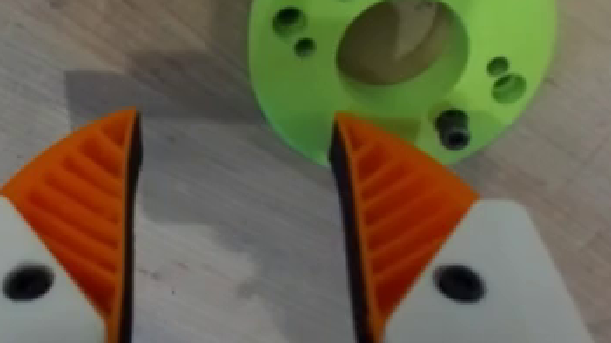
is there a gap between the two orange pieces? yes, there is
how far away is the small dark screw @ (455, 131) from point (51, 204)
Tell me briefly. The straight-line distance between point (51, 204) and the small dark screw @ (455, 131) is 121mm.
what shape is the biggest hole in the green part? it's round, like a circle.
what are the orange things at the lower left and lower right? gripper fingers
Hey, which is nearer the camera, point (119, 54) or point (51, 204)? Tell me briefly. Of point (51, 204) and point (119, 54), the one nearer the lens is point (51, 204).
